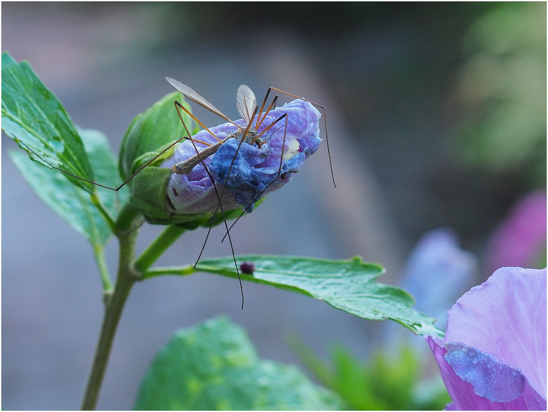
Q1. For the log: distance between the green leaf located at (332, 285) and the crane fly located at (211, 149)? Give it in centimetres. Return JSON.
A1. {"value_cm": 4.1}

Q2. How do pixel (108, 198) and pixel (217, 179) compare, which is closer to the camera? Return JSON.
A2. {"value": "pixel (217, 179)"}

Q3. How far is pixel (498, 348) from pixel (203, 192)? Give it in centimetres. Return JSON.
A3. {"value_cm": 6.1}

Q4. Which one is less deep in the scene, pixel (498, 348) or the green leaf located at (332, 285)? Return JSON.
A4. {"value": "pixel (498, 348)"}

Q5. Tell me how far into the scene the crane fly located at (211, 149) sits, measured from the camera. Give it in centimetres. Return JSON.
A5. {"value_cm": 15.1}

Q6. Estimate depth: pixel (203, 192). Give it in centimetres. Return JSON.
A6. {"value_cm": 14.7}

